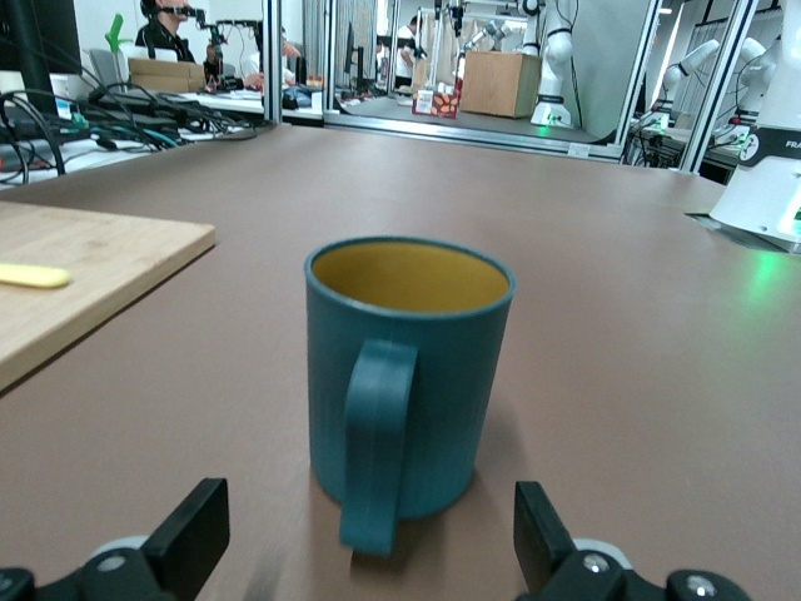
### Work out how far the cup seen at (391, 462) is from the camera's viewpoint.
(A) 7.5 cm
(B) 14.8 cm
B

### What is the length of the cup seen at (391, 462) at its widest or tallest, whichever is longer?
(A) 5.7 cm
(B) 23.6 cm
(C) 11.6 cm
(D) 47.7 cm
C

### At what distance from the camera does the cutting board appear?
(A) 19.3 cm
(B) 37.0 cm
B

### What does the cup seen at (391, 462) measure across?
(A) 11.8 cm
(B) 6.9 cm
B

### Distance between the cutting board seen at (118, 256) and the cup seen at (391, 462) please
(A) 32.2 cm
(B) 68.8 cm
A

